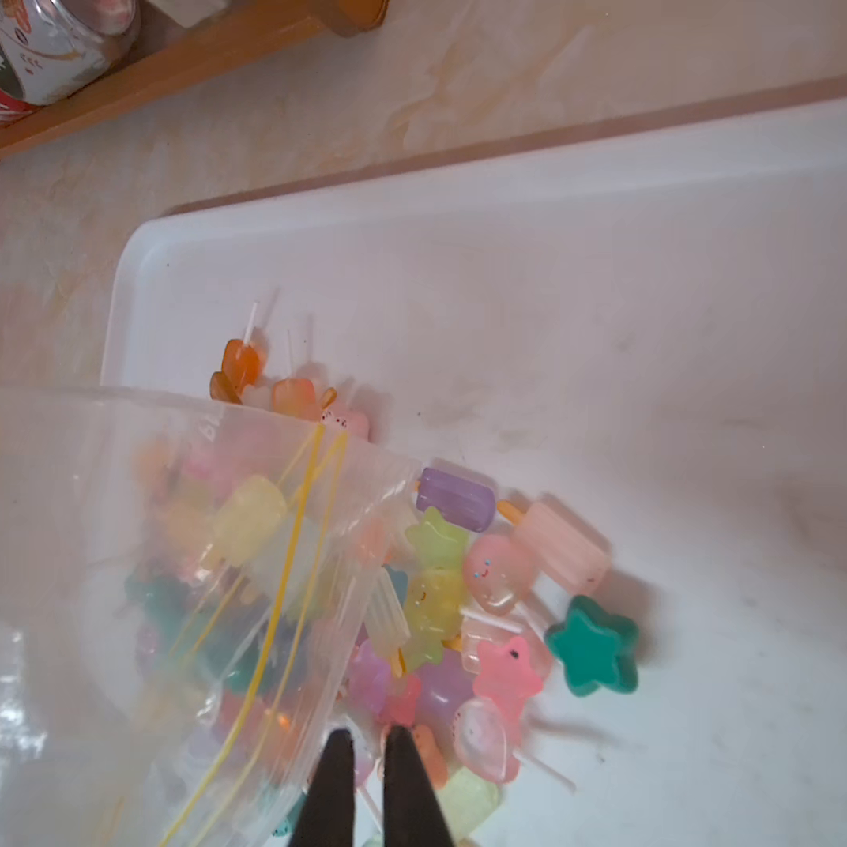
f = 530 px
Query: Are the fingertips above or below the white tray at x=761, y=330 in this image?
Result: below
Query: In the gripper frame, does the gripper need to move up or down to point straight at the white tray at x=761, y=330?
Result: up
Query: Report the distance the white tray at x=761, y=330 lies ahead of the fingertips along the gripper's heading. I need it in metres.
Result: 0.066 metres
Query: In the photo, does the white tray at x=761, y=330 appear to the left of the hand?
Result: no
